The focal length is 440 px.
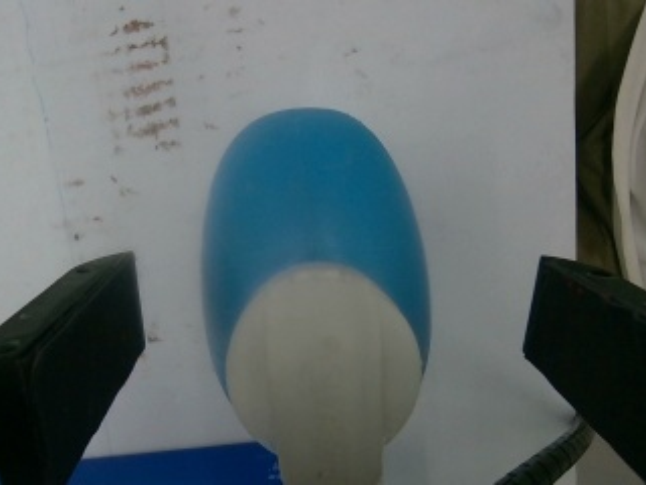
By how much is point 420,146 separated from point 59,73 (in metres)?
0.205

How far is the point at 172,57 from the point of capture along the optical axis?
0.234m

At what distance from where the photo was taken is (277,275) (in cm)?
7.8

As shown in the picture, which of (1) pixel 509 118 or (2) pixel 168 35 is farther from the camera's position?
(1) pixel 509 118

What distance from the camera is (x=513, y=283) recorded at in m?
0.266

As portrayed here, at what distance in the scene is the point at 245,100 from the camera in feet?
0.787

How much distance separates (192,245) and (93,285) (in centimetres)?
17.2

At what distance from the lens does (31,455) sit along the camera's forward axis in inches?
2.36

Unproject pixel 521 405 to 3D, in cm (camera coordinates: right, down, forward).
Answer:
(12.1, 9.9, 27.6)

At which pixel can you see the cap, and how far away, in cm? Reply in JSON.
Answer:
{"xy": [324, 368], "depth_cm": 6.4}

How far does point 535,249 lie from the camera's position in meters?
0.265

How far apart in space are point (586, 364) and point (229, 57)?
220mm

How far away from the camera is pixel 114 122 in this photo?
236 mm

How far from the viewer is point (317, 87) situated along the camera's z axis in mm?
242

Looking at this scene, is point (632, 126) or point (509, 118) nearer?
point (509, 118)

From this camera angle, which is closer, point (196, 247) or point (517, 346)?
point (196, 247)

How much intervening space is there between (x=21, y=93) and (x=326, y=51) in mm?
171

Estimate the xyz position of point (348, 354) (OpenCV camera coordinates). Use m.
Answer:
(0.004, 0.017, 0.065)
